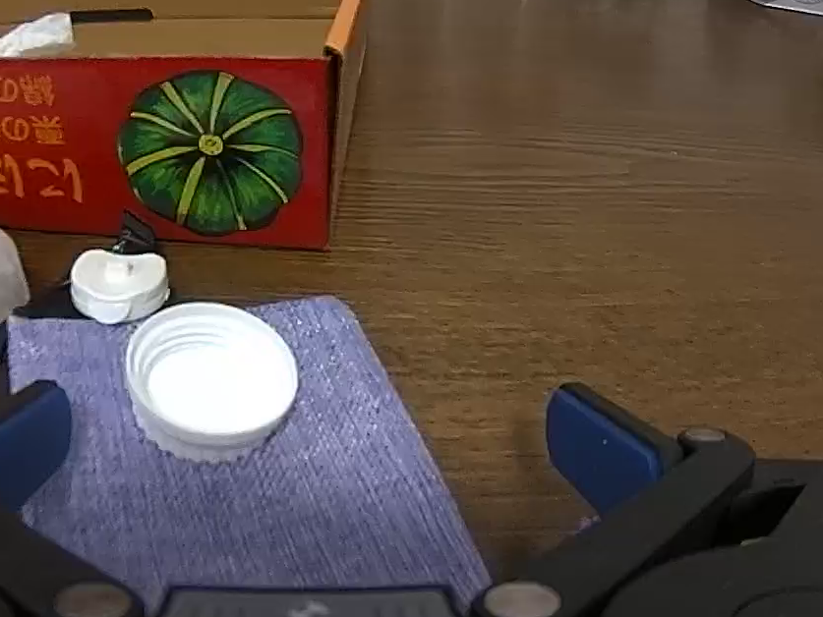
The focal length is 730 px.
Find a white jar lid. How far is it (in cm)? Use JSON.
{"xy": [211, 377], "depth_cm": 16.9}
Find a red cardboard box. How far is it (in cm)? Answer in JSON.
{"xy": [206, 116], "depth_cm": 21.8}
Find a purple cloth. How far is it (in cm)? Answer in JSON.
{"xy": [343, 502], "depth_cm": 15.6}
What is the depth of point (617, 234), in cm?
25.1
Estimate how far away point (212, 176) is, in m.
0.231
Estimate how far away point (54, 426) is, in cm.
12.1
